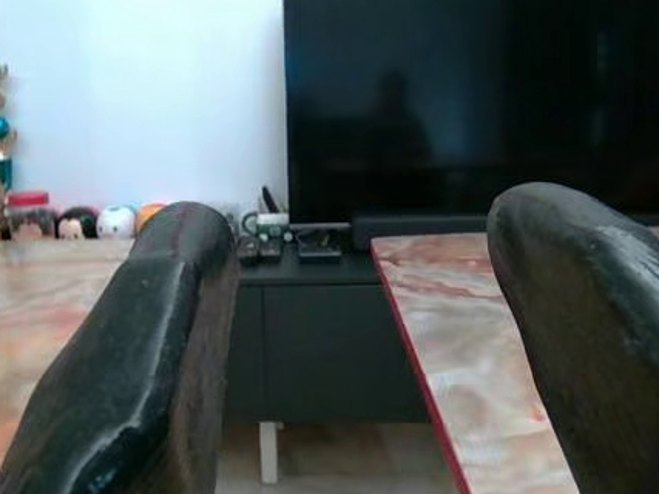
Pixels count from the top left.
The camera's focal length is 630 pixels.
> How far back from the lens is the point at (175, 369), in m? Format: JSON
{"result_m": 0.06}
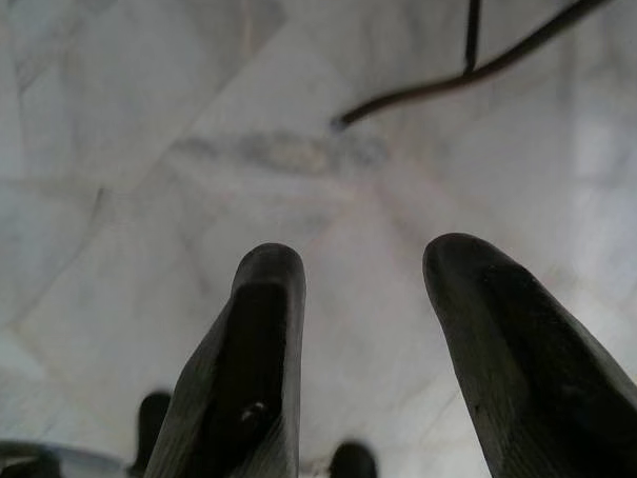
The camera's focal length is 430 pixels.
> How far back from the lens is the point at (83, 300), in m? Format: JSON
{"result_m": 0.71}
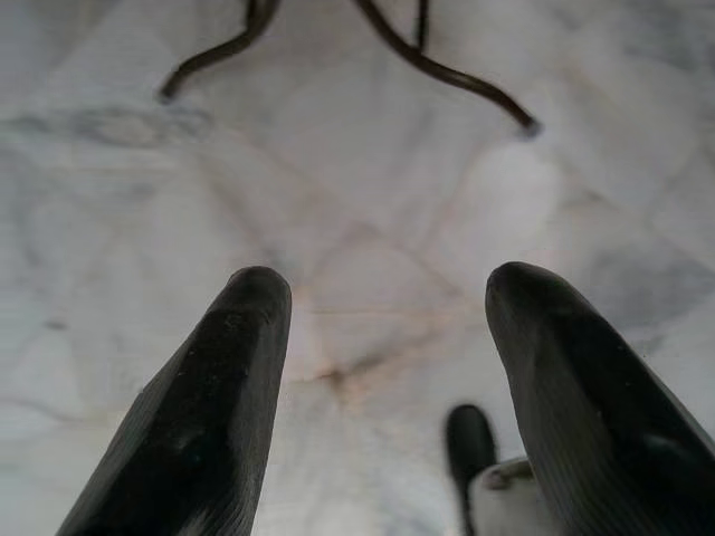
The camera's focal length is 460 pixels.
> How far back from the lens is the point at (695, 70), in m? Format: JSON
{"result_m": 0.82}
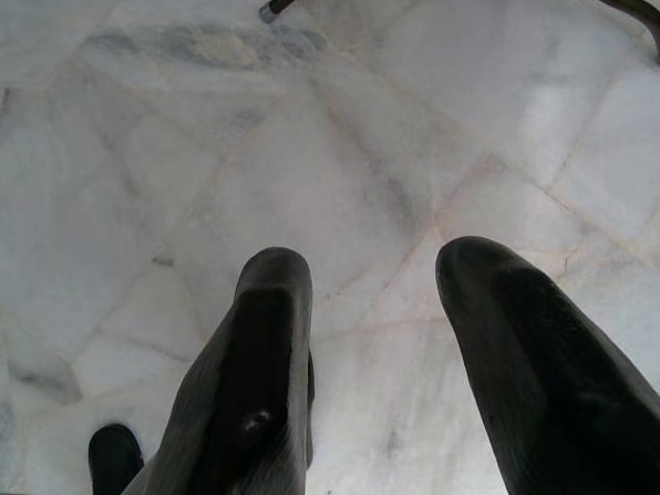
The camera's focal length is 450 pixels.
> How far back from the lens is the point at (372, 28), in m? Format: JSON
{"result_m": 0.71}
